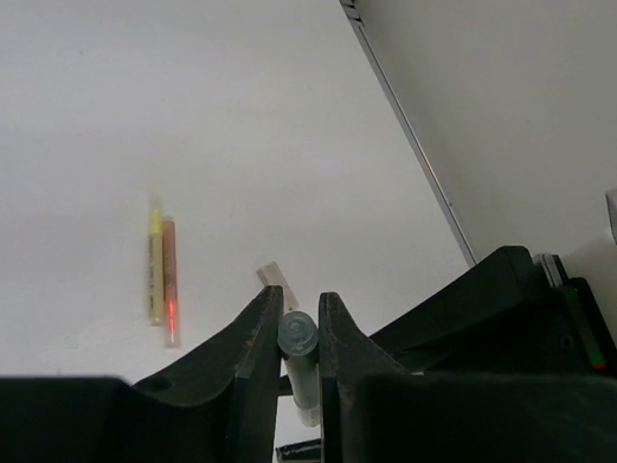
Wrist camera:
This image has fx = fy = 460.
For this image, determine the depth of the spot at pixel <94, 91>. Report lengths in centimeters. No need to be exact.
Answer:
Its depth is about 44 cm.
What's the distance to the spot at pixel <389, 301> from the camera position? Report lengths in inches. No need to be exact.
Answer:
Looks like 23 in.
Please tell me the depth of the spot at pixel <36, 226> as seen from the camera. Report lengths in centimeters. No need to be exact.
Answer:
Its depth is about 36 cm.
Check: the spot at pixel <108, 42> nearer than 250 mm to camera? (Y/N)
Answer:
N.
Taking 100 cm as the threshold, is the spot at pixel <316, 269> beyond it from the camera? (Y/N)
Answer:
N.
